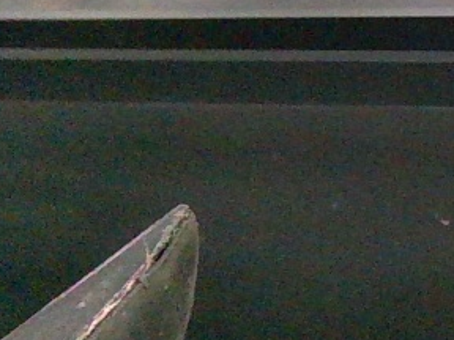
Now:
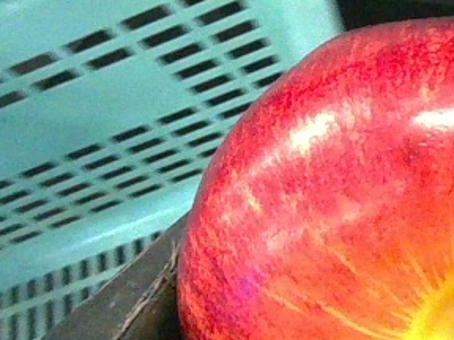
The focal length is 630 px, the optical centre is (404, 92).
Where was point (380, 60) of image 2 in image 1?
moved
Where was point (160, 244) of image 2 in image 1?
on the gripper
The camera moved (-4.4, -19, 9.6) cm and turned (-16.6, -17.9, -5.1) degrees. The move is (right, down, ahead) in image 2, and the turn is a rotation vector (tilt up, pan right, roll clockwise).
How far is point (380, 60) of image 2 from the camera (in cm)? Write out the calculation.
Same point in image 1: it moved, so can't triangulate
Estimated depth ≈ 7.0 cm
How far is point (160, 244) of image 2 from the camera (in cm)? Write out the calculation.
Same point in image 1: it moves with the camera, so can't triangulate
Estimated depth ≈ 8.1 cm
